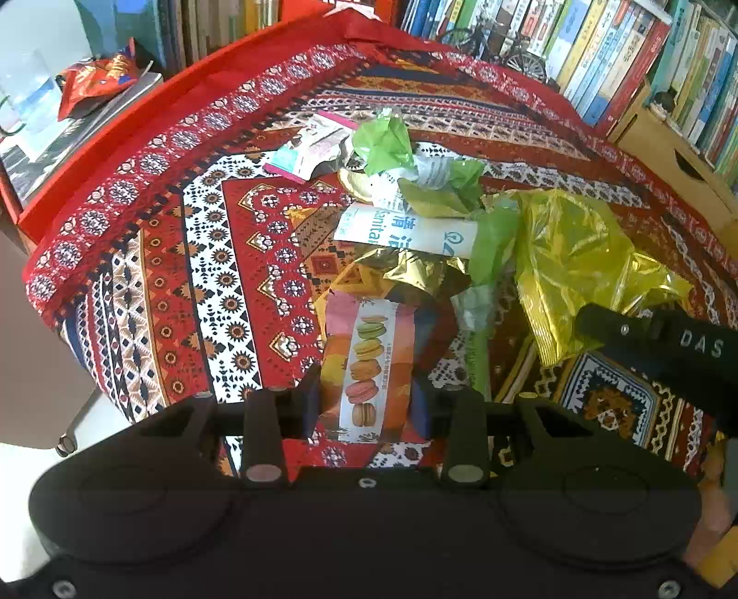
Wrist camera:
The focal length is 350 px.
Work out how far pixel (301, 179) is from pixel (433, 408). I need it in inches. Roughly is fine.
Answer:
9 in or so.
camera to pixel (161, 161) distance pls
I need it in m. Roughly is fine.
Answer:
The camera is 0.27 m from pixel (161, 161).
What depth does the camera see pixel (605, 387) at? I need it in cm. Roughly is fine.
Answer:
Depth: 24 cm.
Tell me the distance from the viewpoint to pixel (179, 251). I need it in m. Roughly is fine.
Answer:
Pixel (179, 251) sits about 0.25 m away.
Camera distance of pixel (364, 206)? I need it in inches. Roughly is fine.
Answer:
The depth is 10 in.
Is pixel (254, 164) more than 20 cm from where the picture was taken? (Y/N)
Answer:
Y
